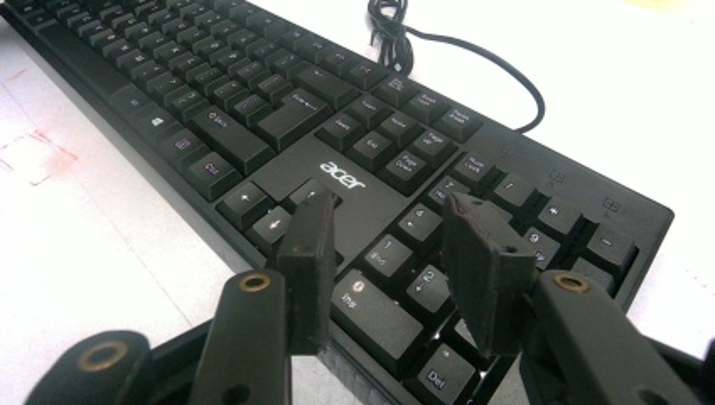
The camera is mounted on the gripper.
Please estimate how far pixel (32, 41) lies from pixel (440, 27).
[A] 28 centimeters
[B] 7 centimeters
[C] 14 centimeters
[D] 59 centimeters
A
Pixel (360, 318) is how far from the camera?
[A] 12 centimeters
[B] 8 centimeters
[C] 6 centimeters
A
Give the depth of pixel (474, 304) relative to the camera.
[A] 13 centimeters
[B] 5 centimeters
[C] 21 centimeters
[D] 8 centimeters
D
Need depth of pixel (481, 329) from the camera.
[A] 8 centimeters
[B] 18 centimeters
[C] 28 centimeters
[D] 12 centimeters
A
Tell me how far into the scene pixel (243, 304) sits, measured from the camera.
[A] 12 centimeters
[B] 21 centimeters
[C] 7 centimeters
C
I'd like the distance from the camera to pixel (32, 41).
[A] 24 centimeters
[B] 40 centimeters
A
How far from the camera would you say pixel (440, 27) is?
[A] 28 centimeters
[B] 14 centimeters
A
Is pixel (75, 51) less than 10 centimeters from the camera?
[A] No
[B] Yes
A
